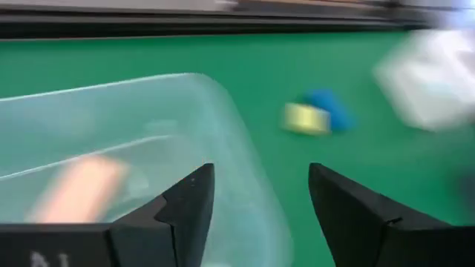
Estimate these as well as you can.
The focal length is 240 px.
How much do the fingers need to go left or right to get in line with the pale yellow-green block located at (307, 119) in centimetres?
7.0 cm to the right.
For the blue block located at (322, 99), what's the left/right correction for the gripper in centimetres?
9.7 cm to the right.
Looking down the gripper's axis, how far ahead of the tips is the pale yellow-green block located at (307, 119) in centimetres?
17.9 cm.
